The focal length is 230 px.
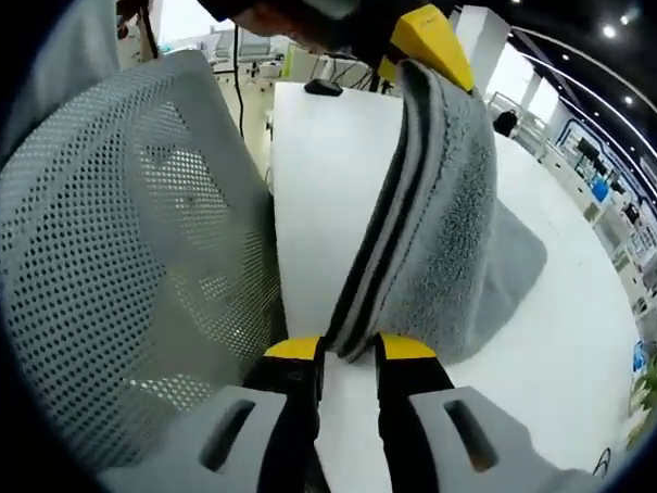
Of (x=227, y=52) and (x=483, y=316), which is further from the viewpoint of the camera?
(x=227, y=52)

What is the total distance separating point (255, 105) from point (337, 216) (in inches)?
102.24

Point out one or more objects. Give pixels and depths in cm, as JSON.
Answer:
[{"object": "towel", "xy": [451, 209], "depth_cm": 9.0}, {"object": "table", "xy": [320, 165], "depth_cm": 28.1}]

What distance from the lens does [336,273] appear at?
191 millimetres

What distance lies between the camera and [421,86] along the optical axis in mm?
70

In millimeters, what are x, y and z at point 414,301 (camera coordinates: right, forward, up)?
(43, 109, -28)

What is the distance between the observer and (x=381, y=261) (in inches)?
3.81

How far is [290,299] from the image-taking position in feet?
0.56

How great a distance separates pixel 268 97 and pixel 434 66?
299.2 cm

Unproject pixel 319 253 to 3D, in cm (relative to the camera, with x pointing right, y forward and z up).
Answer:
(-0.8, 20.0, -0.6)

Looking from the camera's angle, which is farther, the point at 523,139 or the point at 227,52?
the point at 227,52

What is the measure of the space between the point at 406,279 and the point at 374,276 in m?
0.02

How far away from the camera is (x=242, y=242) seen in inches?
7.11

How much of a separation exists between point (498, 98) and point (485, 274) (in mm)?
3227

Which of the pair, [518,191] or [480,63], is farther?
[480,63]

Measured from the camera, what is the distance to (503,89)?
122.10 inches

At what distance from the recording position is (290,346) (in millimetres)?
94

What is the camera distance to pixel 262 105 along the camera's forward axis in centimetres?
215.8
